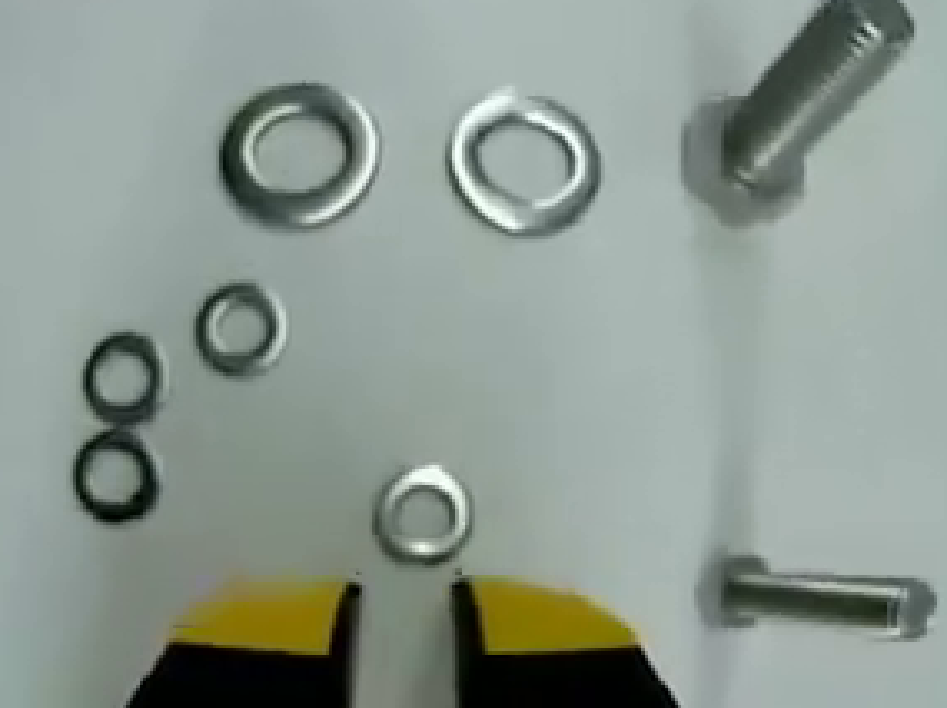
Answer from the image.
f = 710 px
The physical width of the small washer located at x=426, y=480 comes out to 1.9 cm.
